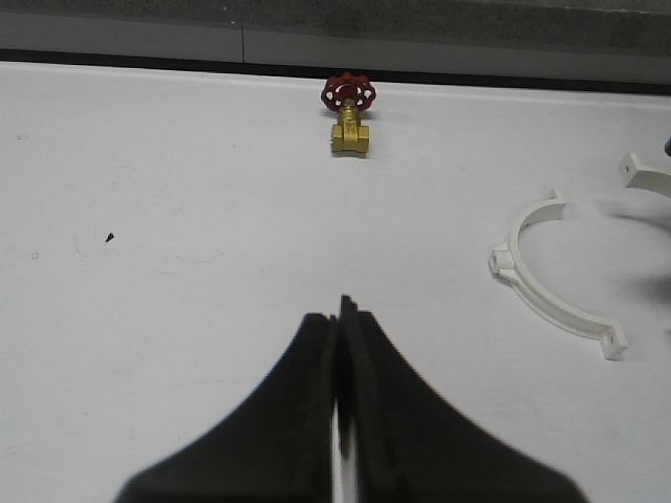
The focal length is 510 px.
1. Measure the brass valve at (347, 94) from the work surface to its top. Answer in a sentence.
It's 4.0 centimeters tall.
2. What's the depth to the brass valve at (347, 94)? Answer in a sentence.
That's 49.3 centimeters.
